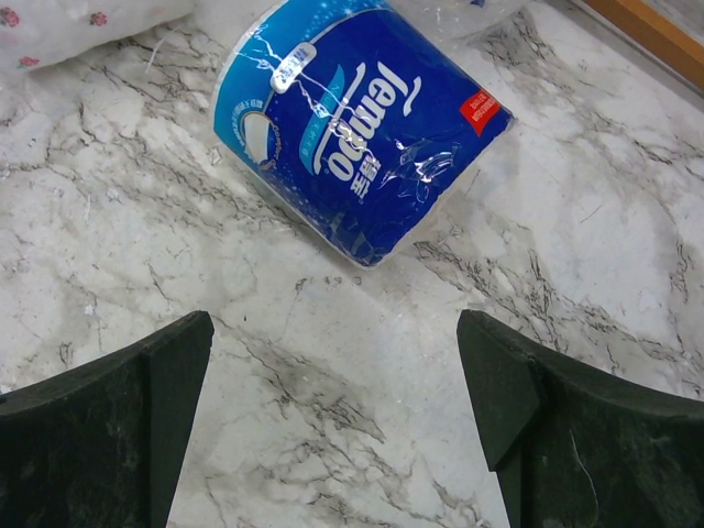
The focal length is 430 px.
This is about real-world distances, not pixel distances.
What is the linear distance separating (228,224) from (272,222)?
0.028 metres

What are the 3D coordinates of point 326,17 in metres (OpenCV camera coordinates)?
(-0.012, -0.106, 0.183)

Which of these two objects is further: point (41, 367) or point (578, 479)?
point (41, 367)

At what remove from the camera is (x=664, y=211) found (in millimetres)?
290

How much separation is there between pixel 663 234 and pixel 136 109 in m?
0.358

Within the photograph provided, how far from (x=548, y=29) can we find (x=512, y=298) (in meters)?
0.188

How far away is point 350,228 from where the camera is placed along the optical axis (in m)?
0.198

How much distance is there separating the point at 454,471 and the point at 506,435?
0.188 metres

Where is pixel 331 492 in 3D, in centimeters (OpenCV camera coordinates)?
(-1.4, 13.9, 26.5)

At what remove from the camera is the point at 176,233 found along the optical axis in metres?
0.272

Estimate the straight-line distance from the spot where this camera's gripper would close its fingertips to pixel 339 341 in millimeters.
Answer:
127

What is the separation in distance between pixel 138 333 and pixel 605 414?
265 millimetres

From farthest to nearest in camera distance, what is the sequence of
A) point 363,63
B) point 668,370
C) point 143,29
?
point 668,370 → point 143,29 → point 363,63

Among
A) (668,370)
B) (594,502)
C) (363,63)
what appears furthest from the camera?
(668,370)

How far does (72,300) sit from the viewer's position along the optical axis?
0.266 metres

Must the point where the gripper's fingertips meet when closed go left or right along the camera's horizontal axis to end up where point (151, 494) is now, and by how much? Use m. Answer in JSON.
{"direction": "left", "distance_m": 0.042}

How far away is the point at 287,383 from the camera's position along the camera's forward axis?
269mm

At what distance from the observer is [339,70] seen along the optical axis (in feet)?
0.592

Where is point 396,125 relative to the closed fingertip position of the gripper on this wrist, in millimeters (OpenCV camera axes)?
(24, -76, 31)

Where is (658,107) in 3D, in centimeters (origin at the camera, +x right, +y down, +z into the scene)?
(21.1, -11.0, 29.6)

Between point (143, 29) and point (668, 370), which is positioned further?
point (668, 370)

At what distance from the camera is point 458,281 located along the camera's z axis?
279 mm

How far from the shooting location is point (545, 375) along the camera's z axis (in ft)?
0.288

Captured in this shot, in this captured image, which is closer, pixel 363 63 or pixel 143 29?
pixel 363 63

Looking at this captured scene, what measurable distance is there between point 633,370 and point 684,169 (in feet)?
0.465

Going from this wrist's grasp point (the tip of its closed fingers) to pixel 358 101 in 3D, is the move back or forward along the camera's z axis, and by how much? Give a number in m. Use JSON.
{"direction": "forward", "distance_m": 0.031}

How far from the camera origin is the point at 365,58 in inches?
7.14
